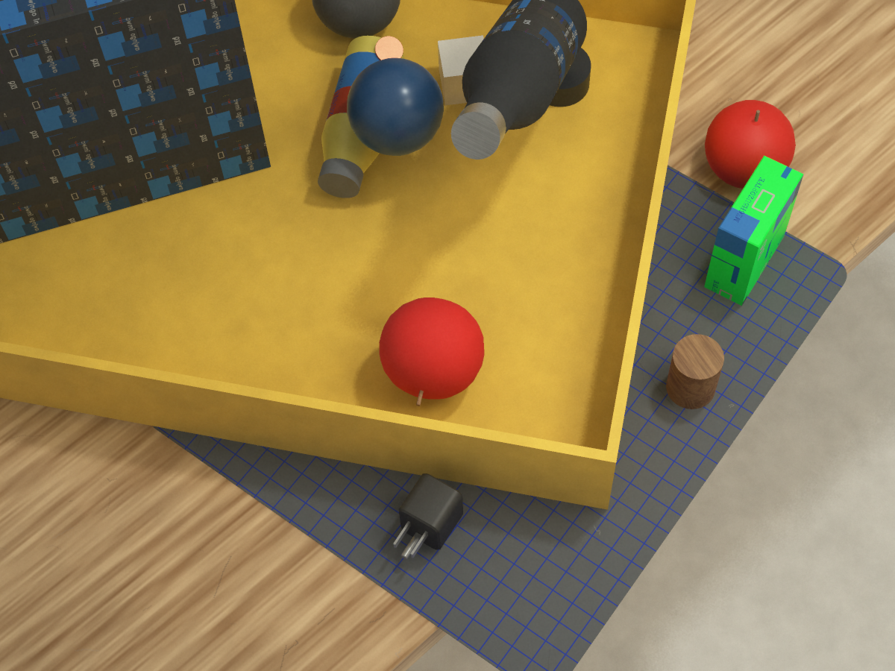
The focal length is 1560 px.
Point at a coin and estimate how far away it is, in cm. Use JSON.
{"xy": [388, 48], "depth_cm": 112.5}
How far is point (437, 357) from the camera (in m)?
0.986
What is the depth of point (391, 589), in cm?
98.1
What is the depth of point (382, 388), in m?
1.045
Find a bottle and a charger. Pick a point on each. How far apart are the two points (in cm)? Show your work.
Bottle: at (517, 71), depth ≈ 97.9 cm
Charger: at (429, 514), depth ≈ 96.3 cm
Difference in the image plane ≈ 28.1 cm
Depth difference = 97.9 − 96.3 = 1.6 cm
Total distance = √(difference in the image plane² + depth difference²) = √(28.1² + 1.6²) = 28.1 cm
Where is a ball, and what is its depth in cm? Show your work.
Location: (394, 106)
Opposite edges: (395, 57), (395, 155)
Size in the image = 155 − 57 = 98 px
Real size ≈ 6.6 cm
Distance from the camera = focal length × real size ÷ size in the image = 1560 × 6.6 ÷ 98 = 105.1 cm
